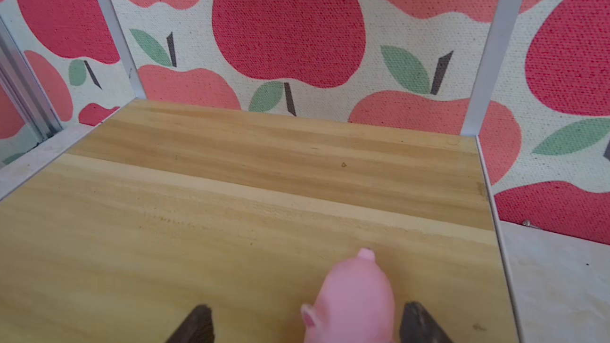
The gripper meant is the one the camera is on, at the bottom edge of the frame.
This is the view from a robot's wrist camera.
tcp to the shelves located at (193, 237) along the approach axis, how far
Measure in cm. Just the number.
6.9
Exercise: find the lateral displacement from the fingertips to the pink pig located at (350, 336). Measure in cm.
right: 1.4
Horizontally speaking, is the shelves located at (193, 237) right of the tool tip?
no
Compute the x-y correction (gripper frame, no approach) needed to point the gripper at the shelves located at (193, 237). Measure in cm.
left: 6.1 / down: 3.1
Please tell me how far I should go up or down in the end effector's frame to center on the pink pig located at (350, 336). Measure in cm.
down: 0.8
